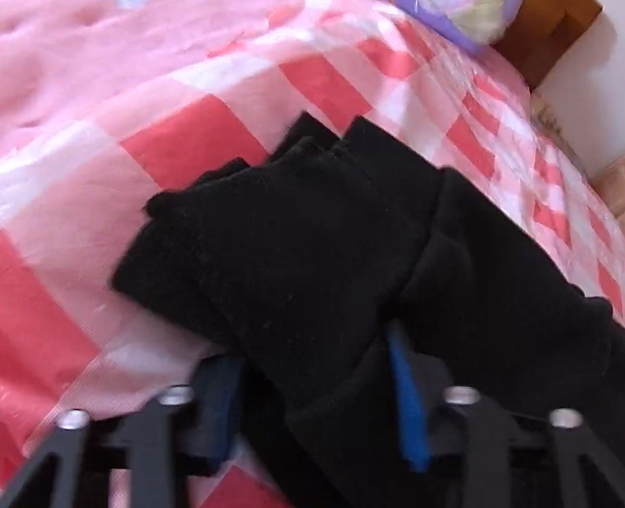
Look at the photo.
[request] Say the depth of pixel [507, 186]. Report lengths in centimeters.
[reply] roughly 27.6 centimeters
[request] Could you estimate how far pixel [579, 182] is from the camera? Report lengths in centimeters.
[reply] roughly 40.0 centimeters
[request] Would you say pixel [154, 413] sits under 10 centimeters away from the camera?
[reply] yes
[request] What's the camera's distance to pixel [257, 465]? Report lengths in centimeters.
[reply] roughly 9.5 centimeters
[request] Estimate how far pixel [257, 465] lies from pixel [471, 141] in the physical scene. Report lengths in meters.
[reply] roughly 0.297 meters
